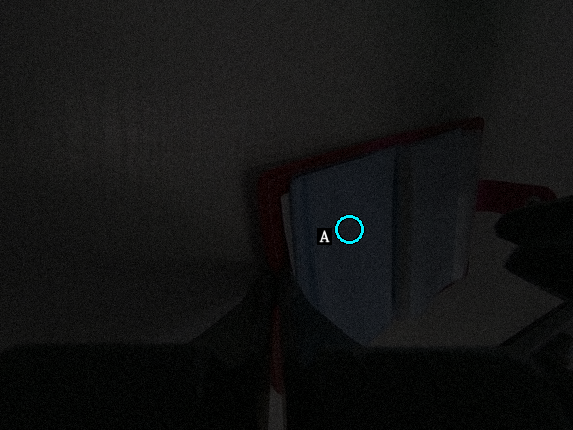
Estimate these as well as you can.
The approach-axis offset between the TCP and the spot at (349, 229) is 23 mm.
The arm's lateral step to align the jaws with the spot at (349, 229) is 29 mm to the right.
